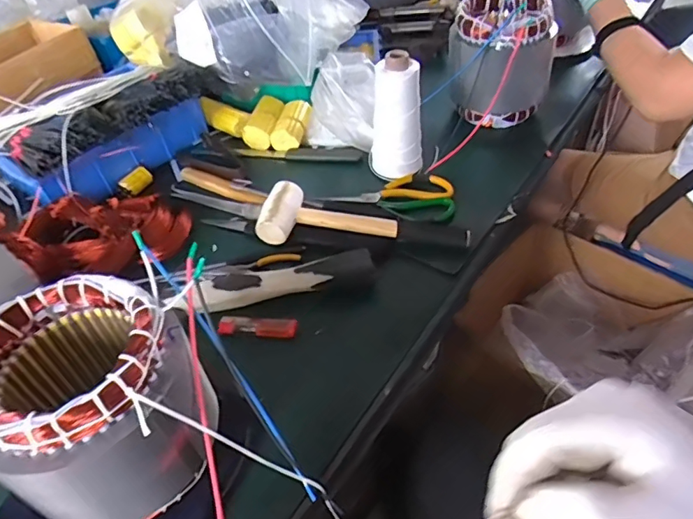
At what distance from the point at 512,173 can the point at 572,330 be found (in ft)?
1.464

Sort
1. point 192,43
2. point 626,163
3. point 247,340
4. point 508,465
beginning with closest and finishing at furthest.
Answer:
point 508,465 → point 247,340 → point 192,43 → point 626,163

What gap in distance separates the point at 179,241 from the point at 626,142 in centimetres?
104.2

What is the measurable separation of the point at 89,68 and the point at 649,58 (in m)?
0.964

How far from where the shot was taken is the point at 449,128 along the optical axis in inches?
34.49

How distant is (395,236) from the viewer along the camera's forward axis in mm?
636

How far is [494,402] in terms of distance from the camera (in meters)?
0.932

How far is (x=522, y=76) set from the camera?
78.3 cm

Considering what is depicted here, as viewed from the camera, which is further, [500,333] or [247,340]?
[500,333]

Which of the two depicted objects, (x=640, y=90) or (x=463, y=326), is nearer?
(x=640, y=90)

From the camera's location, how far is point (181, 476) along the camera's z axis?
40.6 cm

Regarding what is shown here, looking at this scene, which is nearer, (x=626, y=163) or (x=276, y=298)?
(x=276, y=298)

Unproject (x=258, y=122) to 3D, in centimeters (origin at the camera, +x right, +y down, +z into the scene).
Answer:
(-14.3, -22.4, 84.3)

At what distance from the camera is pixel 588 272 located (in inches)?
42.90

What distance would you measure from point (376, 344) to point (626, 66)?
1.978 ft

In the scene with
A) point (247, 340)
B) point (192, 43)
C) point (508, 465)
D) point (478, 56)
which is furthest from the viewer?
point (192, 43)

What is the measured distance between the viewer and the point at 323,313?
59.5 centimetres

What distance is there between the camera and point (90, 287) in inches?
16.10

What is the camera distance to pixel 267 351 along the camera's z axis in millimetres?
567

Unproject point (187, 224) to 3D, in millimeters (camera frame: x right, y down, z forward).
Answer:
(-227, -49, 736)

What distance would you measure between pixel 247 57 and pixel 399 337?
519 mm

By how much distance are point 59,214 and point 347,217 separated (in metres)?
0.403

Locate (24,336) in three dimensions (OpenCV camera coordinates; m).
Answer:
(-0.250, 0.060, 0.402)
